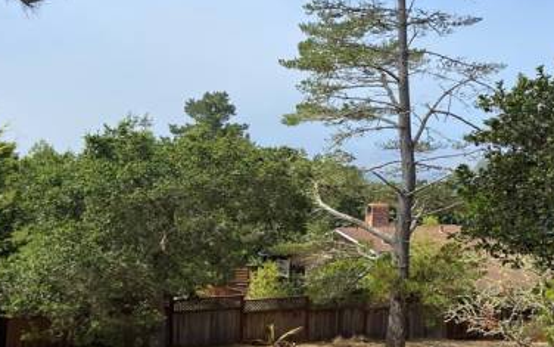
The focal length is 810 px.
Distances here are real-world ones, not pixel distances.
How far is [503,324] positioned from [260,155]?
313 inches

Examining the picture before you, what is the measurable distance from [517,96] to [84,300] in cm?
1232

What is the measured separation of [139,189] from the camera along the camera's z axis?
54.1 ft

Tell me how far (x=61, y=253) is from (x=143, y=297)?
2018mm

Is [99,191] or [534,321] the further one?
[99,191]

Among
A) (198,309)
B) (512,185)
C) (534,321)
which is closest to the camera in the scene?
(512,185)

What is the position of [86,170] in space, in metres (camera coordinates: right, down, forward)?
(-4.11, -0.06, 17.61)

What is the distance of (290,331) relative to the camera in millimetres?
20835

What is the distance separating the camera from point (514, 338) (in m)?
12.8

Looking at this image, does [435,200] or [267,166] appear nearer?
[267,166]

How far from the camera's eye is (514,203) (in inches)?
225

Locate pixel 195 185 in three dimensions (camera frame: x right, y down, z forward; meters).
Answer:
(-1.69, 0.25, 16.87)

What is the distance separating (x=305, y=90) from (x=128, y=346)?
25.3 ft

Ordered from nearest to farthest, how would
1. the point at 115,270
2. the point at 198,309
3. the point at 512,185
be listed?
the point at 512,185
the point at 115,270
the point at 198,309

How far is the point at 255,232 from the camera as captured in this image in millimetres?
18222

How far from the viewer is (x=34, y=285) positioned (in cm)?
1600

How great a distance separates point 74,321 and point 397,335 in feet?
27.7

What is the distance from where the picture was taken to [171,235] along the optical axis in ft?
55.1

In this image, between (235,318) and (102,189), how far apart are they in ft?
20.5

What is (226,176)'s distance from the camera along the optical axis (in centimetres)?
1754

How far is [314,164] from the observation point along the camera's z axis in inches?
842

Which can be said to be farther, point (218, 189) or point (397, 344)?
point (397, 344)

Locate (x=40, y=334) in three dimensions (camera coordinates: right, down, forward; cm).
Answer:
(-523, 357, 1801)
